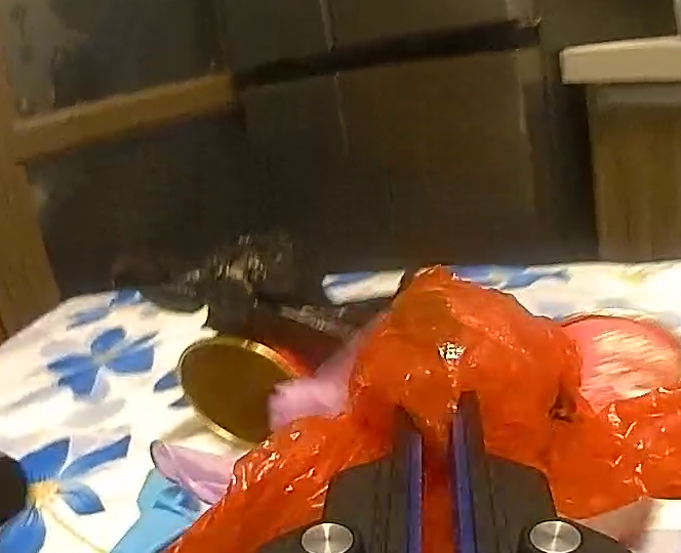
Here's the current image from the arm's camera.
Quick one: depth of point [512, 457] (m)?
0.130m, roughly.
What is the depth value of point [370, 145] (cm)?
About 105.8cm from the camera.
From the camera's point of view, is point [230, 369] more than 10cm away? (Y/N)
Y.
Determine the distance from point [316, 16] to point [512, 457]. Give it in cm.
Straight line: 104.1cm.
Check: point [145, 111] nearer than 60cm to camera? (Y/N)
N.
